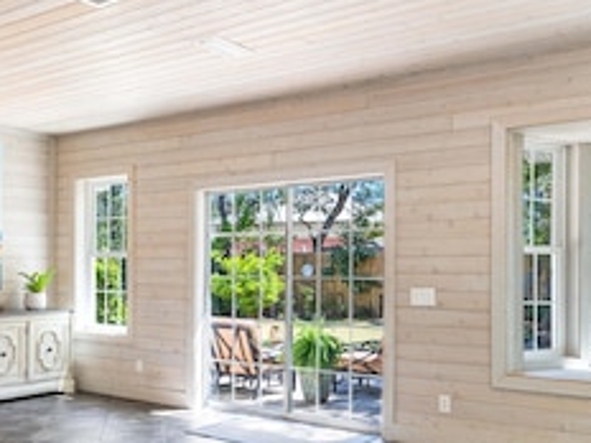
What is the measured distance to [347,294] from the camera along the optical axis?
5660 mm

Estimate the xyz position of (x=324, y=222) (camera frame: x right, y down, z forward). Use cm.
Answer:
(21, 2, 581)

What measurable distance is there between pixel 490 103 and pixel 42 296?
449cm

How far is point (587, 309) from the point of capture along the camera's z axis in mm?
5040

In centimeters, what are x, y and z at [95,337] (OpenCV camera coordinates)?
(-195, 113, 684)

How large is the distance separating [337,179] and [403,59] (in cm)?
107

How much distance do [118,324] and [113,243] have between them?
2.65 feet

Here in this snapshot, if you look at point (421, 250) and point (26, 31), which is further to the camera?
point (421, 250)

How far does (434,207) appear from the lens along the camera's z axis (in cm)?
510

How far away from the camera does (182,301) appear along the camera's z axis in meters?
6.35

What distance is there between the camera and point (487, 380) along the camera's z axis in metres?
4.81

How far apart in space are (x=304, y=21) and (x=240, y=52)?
2.17ft

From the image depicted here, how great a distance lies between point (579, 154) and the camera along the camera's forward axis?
510 cm

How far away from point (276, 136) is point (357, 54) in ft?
4.30

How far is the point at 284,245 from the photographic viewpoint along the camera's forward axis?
6013mm

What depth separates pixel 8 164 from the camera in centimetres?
693

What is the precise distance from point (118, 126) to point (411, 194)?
3053 mm

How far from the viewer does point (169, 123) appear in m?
6.54

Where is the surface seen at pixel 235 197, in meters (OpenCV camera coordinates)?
(-0.54, -0.20, 6.30)
